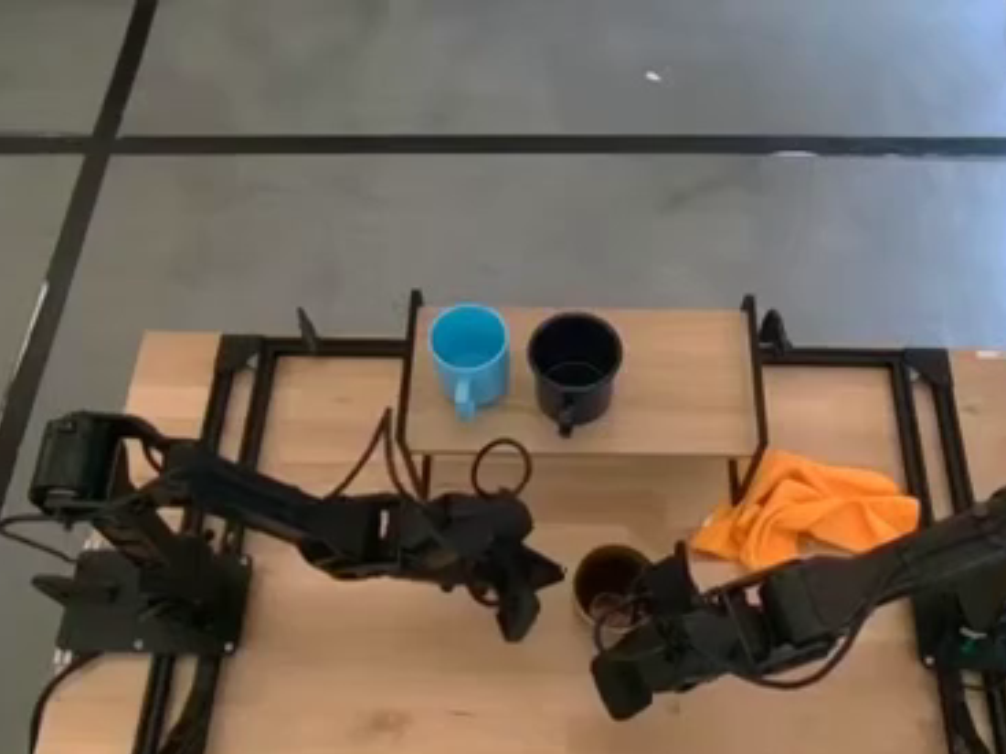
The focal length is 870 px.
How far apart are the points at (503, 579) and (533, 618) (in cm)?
6.4
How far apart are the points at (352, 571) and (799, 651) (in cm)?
41.8
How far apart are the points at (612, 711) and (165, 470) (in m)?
0.437
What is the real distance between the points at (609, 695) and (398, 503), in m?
0.275
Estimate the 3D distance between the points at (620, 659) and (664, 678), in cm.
9.2
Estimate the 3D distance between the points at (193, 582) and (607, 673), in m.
0.442
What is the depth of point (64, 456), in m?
0.681
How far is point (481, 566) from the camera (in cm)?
90.8
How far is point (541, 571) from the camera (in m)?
0.958
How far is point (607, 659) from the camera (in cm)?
79.7
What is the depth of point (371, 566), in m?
0.830
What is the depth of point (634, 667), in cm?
80.4
